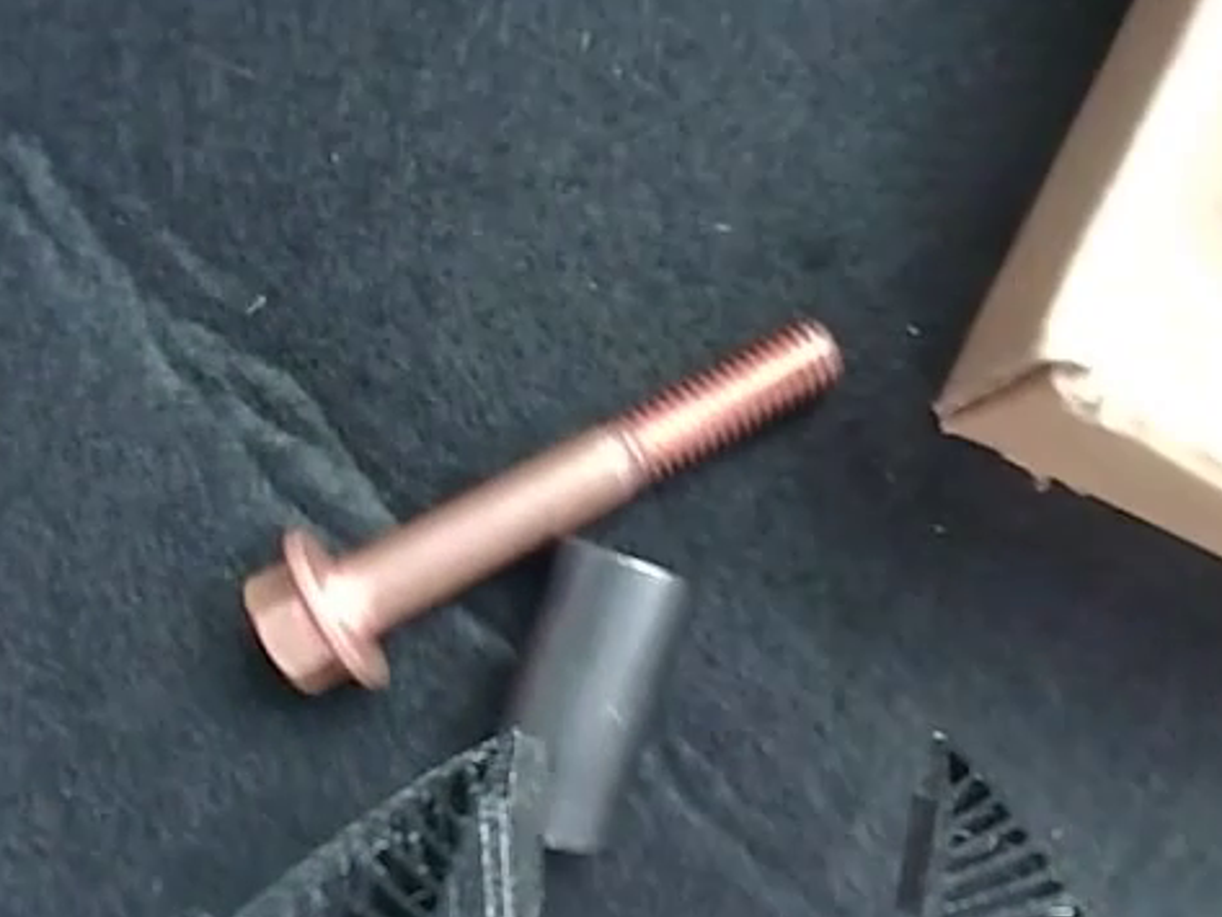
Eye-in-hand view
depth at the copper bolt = 5 inches
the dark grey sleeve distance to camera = 5 inches
